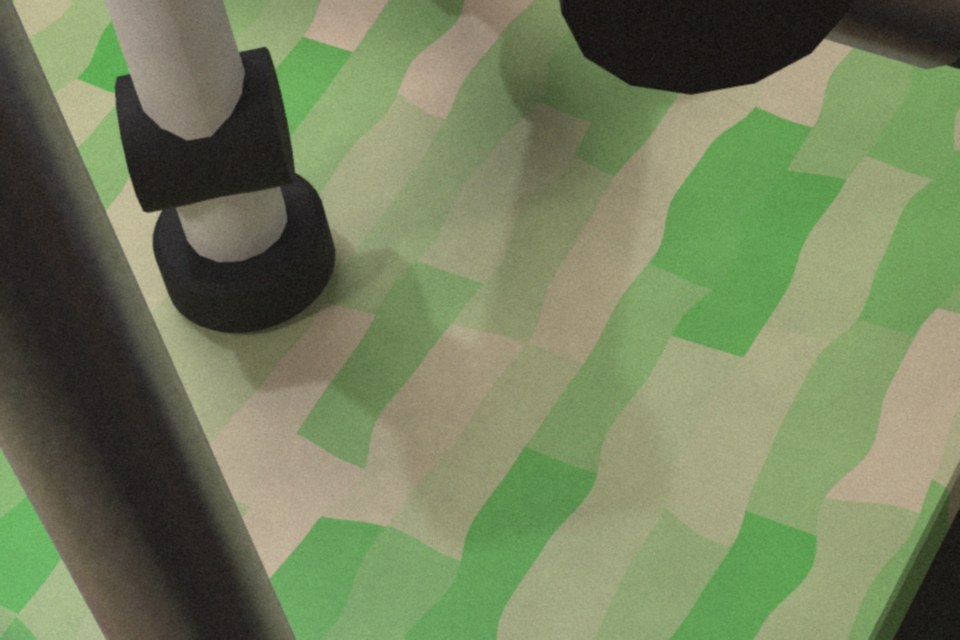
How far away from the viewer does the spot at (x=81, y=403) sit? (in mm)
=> Around 635mm.
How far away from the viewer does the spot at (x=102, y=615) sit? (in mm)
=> Around 713mm.
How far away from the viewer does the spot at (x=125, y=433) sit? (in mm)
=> Around 649mm.
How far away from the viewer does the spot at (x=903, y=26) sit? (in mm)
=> Around 574mm.
